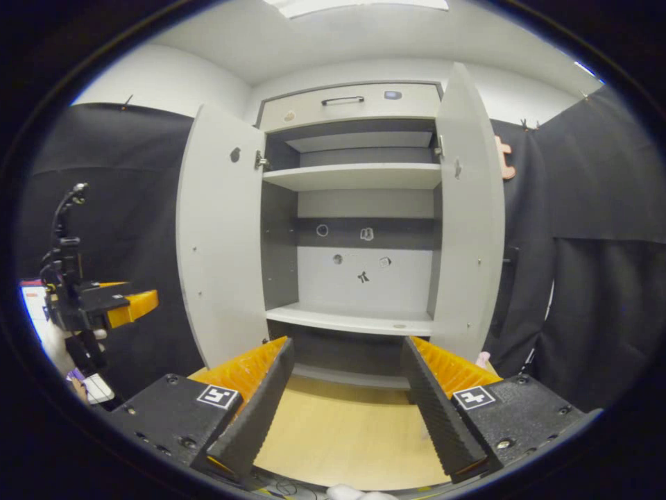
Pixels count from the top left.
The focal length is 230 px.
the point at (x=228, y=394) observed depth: 6 centimetres
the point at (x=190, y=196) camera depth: 33 centimetres
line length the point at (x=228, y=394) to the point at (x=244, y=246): 50 centimetres
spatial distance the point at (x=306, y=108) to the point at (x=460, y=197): 50 centimetres
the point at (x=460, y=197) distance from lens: 32 centimetres
